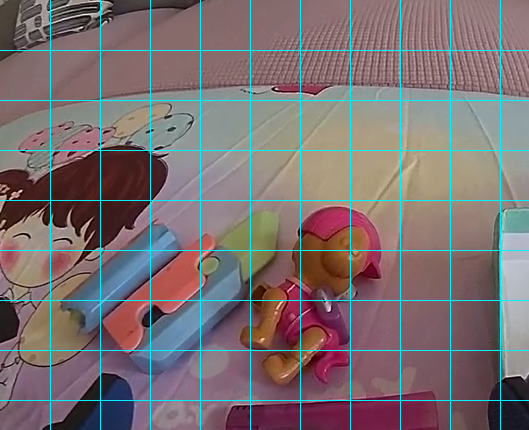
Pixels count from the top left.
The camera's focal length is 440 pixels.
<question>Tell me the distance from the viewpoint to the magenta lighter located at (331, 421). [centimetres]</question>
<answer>approx. 14.4 cm</answer>
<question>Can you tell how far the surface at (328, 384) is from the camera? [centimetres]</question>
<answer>approx. 16.4 cm</answer>
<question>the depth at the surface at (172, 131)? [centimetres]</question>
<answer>approx. 35.1 cm</answer>
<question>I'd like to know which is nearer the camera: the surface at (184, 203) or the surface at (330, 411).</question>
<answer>the surface at (330, 411)</answer>
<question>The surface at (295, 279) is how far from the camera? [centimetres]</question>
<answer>approx. 18.1 cm</answer>
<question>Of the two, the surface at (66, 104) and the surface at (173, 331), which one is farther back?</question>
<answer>the surface at (66, 104)</answer>
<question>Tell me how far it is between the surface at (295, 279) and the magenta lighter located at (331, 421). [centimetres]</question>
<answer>approx. 6.1 cm</answer>
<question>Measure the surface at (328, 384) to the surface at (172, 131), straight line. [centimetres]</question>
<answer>approx. 25.4 cm</answer>
